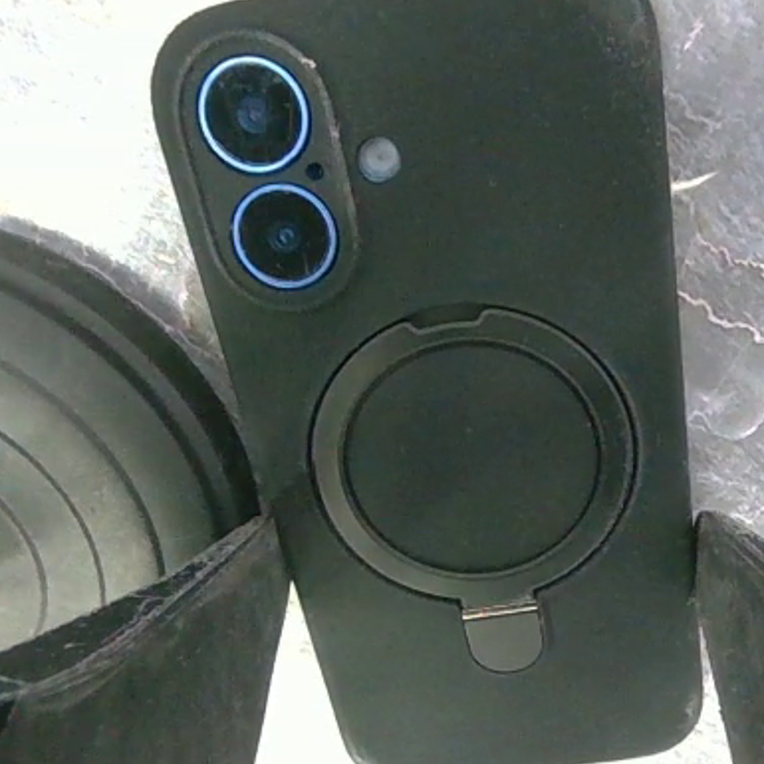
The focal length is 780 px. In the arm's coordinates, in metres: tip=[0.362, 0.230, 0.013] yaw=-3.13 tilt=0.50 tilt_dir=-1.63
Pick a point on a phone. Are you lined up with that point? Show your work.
Phone: pixel (445, 362)
Spot straight below the gripper: (490, 532)
Error right in the image ≈ -0.007 m
Error up in the image ≈ 0.037 m
Image right, in the arm's axes = (cos(yaw), sin(yaw)) = (cos(-3.13), sin(-3.13)) = (-1.000, -0.012)
Image up, in the arm's axes = (-sin(yaw), cos(yaw)) = (0.012, -1.000)
Move = error right * image right + error up * image up = -0.007 * (-1.000, -0.012) + 0.037 * (0.012, -1.000) = (0.007, -0.037) m
New position = tip + move = (0.362, 0.230) + (0.007, -0.037) = (0.369, 0.193) m
Length of the move = sqrt(0.007^2 + (-0.037)^2) = 0.038 m
Lined up (within 0.02 m)? 0.038 >= 0.02, so no
